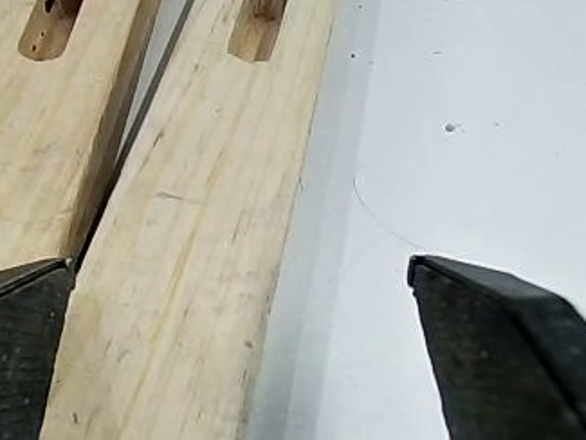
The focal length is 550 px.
- Is pixel 69,237 more distant from the camera than 7.5cm?
= yes
- Which of the two, pixel 33,249 or pixel 365,282, is further from the camera?
= pixel 365,282
- Find which of pixel 35,330 and pixel 332,137 lies farther from the camera.
= pixel 332,137
- 9cm: is pixel 229,8 farther than that from the camera?
= yes
- If I'm looking through this camera, how far away is pixel 480,215 in centimeters? Digits only.
= 15.2
- I want to know how far pixel 35,330 is from pixel 69,237. (Unit: centimeters) Digits only.
= 3.9
